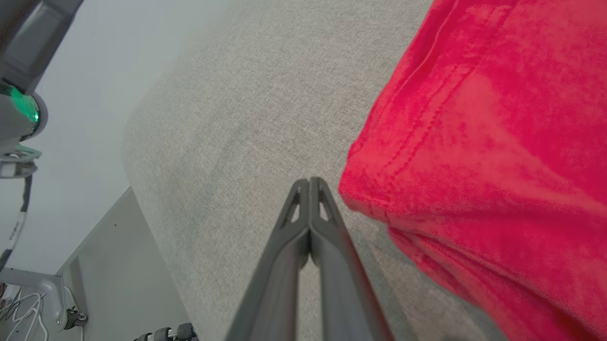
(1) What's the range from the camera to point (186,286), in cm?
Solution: Close to 19.1 centimeters.
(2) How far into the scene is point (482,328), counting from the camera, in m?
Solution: Close to 0.100 meters.
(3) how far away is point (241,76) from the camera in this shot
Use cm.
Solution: It's about 27.0 centimeters away.
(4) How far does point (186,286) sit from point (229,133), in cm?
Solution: Somewhere around 12.1 centimeters.
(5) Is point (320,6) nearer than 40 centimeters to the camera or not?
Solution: yes
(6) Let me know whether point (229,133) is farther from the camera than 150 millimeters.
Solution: yes
